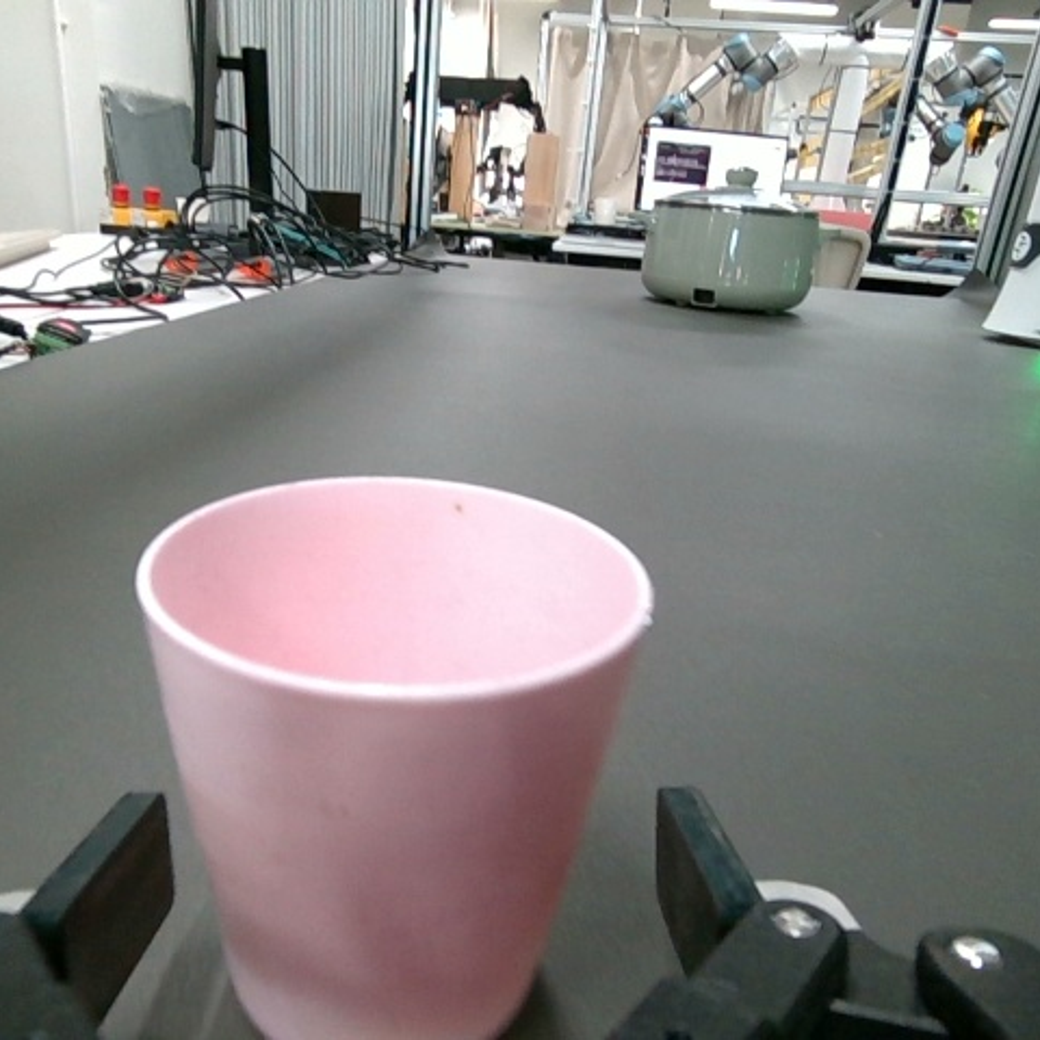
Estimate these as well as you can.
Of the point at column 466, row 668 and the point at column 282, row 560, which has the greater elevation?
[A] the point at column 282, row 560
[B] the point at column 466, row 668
[A]
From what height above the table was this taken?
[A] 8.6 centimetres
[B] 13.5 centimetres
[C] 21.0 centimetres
[B]
